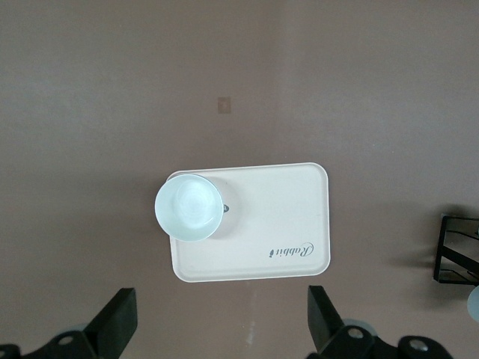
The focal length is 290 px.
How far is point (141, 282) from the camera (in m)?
0.58
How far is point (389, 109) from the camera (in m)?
0.53
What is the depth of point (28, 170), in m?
0.56
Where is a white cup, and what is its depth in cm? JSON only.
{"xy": [190, 207], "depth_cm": 54.4}
